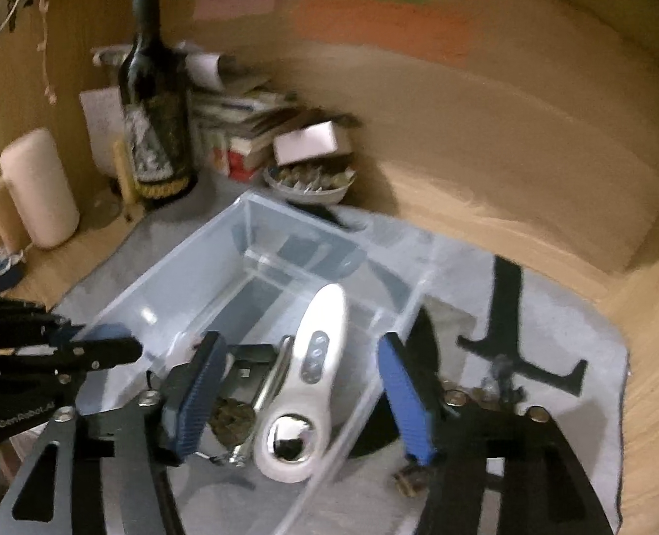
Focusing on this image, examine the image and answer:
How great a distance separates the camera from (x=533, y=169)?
0.945ft

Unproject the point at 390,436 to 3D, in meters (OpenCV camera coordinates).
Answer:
(0.046, 0.120, 0.191)

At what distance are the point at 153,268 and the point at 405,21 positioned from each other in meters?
0.347

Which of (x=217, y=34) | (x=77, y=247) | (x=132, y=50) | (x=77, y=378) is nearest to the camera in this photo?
(x=77, y=378)

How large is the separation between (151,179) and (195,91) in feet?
0.408

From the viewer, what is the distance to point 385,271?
22.3cm

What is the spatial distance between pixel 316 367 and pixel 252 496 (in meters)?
0.100

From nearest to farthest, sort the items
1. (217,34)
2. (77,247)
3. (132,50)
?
(132,50) → (77,247) → (217,34)

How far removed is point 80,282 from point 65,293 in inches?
0.92

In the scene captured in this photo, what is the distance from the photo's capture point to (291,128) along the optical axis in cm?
30.3

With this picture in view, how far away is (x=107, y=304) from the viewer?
232mm

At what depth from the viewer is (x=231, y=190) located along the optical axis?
0.336 meters

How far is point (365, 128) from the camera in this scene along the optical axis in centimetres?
35.3

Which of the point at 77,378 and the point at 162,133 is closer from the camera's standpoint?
the point at 77,378

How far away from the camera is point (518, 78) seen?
23.2 cm

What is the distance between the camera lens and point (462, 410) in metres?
0.072

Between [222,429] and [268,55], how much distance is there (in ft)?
1.388

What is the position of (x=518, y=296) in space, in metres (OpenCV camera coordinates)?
(0.216, 0.033, 0.295)

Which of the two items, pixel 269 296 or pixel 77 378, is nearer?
pixel 77 378

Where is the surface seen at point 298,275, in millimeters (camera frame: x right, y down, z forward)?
(-27, 7, 273)

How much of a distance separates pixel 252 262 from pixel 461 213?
0.881ft

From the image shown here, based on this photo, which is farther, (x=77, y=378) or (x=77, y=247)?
(x=77, y=247)

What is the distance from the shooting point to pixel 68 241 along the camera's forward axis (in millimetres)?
295
